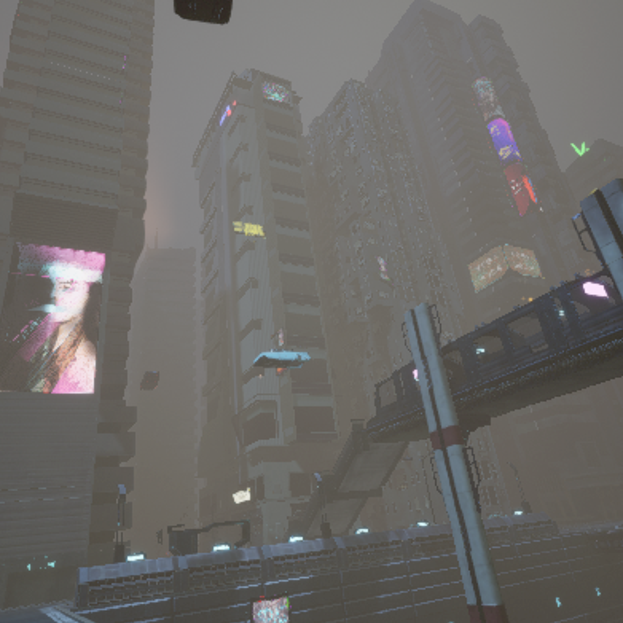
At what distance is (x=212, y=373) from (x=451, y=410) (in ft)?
176

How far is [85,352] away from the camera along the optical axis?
65414 millimetres

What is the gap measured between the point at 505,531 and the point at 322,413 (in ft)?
75.6

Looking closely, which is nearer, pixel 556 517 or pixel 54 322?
pixel 54 322

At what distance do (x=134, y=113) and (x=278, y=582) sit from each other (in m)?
55.9

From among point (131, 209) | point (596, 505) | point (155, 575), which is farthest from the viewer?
point (596, 505)

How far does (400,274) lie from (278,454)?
101 feet

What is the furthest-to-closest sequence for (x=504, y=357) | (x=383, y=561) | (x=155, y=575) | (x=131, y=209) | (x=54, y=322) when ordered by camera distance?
1. (x=54, y=322)
2. (x=131, y=209)
3. (x=383, y=561)
4. (x=155, y=575)
5. (x=504, y=357)

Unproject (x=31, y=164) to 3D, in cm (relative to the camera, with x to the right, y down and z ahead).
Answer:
(-2739, -1444, 4777)

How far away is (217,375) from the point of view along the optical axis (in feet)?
249

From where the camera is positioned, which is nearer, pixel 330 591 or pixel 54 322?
pixel 330 591

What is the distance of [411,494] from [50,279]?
5429cm

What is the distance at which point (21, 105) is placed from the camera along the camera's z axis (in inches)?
2228

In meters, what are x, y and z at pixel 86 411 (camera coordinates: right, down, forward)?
(-19.55, 8.46, 44.76)

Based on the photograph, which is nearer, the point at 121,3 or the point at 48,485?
the point at 48,485

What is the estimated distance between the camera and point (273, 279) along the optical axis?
69010 mm

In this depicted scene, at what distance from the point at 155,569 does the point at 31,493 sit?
14143 mm

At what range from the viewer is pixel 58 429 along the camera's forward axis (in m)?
43.2

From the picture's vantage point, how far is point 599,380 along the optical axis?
1146 inches

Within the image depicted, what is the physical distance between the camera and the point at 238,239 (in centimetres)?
7413

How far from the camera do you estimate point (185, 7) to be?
17.9m

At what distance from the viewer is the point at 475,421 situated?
3362cm

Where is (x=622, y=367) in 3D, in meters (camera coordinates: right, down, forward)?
(15.80, 2.68, 26.87)
